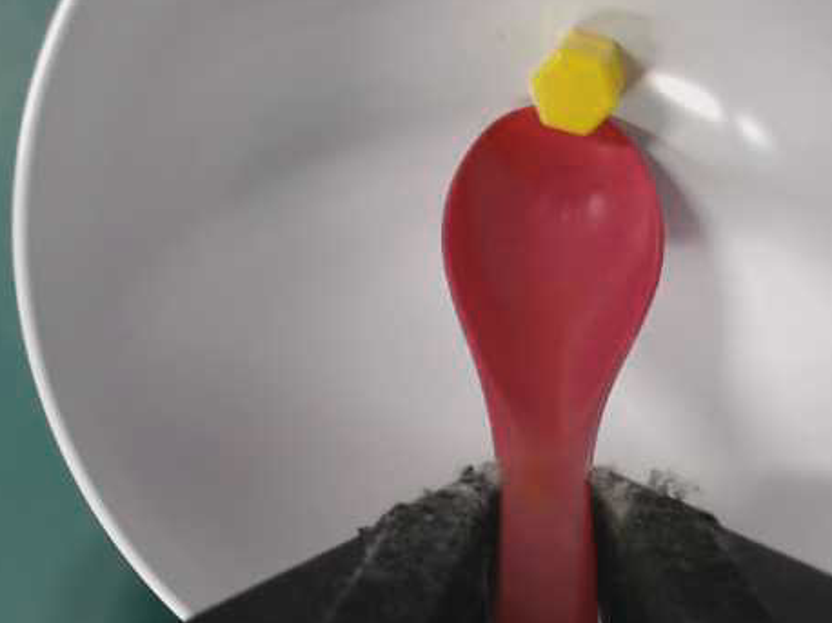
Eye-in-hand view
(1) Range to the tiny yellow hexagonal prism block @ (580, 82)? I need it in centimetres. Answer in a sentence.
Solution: The distance from the camera to the tiny yellow hexagonal prism block @ (580, 82) is 20.2 cm.
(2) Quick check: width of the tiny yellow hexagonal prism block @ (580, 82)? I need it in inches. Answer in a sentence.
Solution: The real width of the tiny yellow hexagonal prism block @ (580, 82) is roughly 0.7 in.
